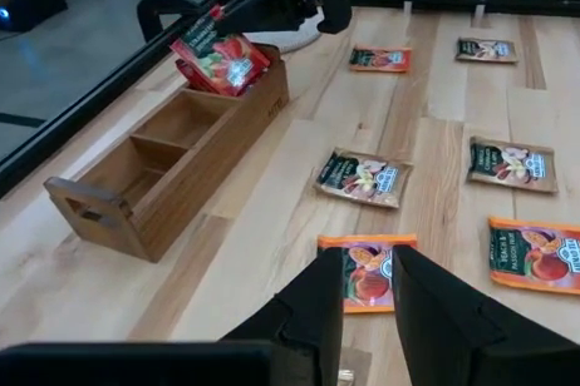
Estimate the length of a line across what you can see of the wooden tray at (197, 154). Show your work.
True span: about 24.5 cm
Edge pixels: (79, 235), (288, 94)
Span in the image = sqrt((288 - 79)^2 + (235 - 94)^2) = 252 px
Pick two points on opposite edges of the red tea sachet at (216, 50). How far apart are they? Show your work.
True span: about 7.9 cm
Edge pixels: (193, 25), (248, 84)
Span in the image = sqrt((248 - 193)^2 + (84 - 25)^2) = 81 px
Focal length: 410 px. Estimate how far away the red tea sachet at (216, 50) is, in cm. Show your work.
Depth = focal length * true span / span in the image = 410 * 7.9 / 81 = 40.0 cm
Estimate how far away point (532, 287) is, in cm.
27.3
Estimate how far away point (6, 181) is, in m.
0.374
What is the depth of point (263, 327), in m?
0.064
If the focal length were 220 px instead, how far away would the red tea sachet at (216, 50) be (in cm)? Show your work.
Depth = focal length * true span / span in the image = 220 * 7.9 / 81 = 21.5 cm
